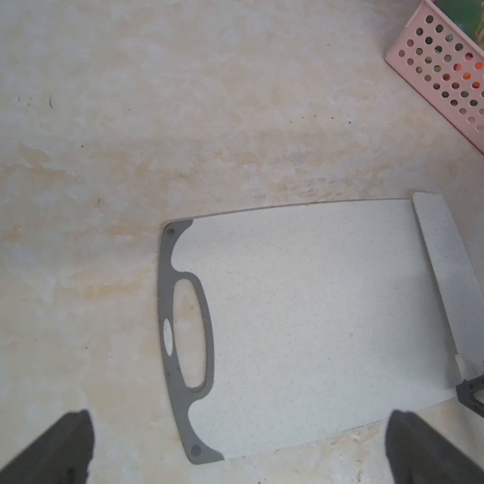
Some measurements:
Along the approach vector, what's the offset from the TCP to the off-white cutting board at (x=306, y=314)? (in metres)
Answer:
Roughly 0.176 m ahead of the tips.
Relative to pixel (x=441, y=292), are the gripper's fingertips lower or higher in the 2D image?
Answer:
In the 2D image, the gripper's fingertips appear lower than pixel (x=441, y=292).
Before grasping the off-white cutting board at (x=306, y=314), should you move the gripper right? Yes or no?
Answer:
yes
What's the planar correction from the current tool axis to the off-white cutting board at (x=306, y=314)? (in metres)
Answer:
It's 0.078 m to the right and 0.114 m down in the gripper's frame.
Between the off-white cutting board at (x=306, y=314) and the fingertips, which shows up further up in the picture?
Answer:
In the picture, the off-white cutting board at (x=306, y=314) appears further up.
